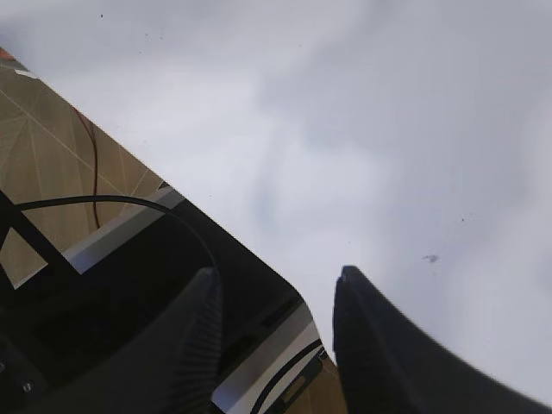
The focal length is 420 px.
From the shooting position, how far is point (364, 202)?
0.271 meters

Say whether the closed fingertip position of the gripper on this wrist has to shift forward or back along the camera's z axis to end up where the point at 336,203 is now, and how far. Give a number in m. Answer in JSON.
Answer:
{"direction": "forward", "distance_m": 0.155}

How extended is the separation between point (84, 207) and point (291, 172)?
1.214 metres

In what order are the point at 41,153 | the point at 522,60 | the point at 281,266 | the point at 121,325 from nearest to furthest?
1. the point at 522,60
2. the point at 281,266
3. the point at 121,325
4. the point at 41,153

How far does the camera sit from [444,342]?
0.262m

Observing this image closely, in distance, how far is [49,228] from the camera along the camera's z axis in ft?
4.532

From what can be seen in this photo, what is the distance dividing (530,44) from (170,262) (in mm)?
473

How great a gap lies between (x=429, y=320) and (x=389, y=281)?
1.29 inches

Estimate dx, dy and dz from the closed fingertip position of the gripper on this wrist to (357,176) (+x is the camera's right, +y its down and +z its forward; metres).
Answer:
(0.052, -0.034, 0.150)

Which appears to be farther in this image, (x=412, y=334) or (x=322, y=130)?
(x=322, y=130)

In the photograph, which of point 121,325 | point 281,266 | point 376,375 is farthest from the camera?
point 121,325

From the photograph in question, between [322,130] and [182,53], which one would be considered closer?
[322,130]

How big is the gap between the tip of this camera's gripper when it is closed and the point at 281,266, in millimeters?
169

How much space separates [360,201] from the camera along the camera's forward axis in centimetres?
27.2

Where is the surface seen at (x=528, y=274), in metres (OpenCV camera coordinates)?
(0.145, 0.049, 0.247)

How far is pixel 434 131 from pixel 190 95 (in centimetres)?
16.5

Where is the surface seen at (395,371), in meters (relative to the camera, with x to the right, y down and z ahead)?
(0.019, 0.030, 0.070)

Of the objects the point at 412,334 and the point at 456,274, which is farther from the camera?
the point at 456,274

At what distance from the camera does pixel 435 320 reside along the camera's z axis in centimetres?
26.3

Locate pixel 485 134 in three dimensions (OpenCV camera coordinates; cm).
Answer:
(12.1, -3.3, 24.9)

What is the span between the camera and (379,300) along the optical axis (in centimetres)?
9.7

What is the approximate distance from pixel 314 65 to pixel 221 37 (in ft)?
0.225

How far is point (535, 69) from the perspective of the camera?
0.240m

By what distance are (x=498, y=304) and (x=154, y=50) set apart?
0.280 metres

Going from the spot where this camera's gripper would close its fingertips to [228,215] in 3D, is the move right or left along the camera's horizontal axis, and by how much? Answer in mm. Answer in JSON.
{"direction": "left", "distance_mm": 33}

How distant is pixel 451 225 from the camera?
257 mm

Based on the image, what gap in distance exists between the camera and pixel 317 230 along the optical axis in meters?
0.280
